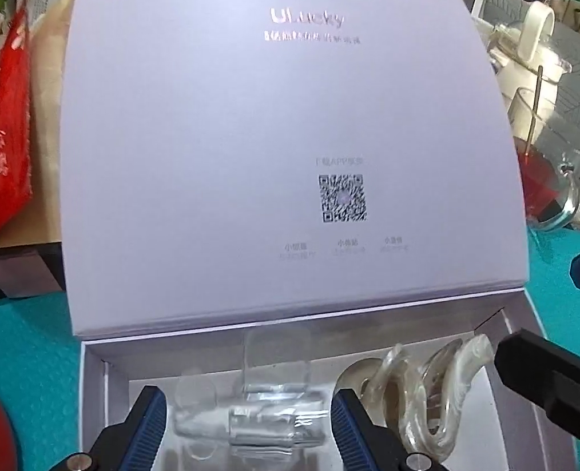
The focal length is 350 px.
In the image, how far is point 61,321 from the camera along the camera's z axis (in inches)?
6.55

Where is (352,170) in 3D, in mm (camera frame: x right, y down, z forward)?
(25, -27, 139)

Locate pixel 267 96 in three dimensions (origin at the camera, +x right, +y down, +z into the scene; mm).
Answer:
(-7, -57, 135)

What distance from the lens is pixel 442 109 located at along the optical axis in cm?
15.2

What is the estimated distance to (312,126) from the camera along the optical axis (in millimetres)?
137

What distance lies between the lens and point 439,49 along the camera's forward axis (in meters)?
0.157

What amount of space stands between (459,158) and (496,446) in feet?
0.535

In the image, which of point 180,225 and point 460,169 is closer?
point 180,225

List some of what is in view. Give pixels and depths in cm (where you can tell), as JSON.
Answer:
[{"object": "open lilac gift box", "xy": [92, 406], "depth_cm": 10.7}, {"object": "clear plastic hair clip", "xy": [258, 420]}]

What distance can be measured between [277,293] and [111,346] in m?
0.069

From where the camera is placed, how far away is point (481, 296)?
15.1 centimetres

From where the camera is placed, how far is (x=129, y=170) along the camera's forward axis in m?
0.121

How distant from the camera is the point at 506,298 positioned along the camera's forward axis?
6.33 inches

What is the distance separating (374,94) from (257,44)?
5.4cm

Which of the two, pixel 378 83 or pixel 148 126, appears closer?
pixel 148 126

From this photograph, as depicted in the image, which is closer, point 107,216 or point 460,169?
point 107,216

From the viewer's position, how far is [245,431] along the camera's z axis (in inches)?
4.63

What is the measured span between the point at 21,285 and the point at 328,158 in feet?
0.613
